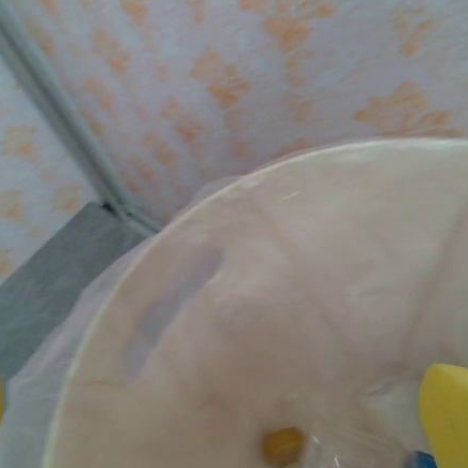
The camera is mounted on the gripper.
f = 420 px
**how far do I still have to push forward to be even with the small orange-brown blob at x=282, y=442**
18.7 cm

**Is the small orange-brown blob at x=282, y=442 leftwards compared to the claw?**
no

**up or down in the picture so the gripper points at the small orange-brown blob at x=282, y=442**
down

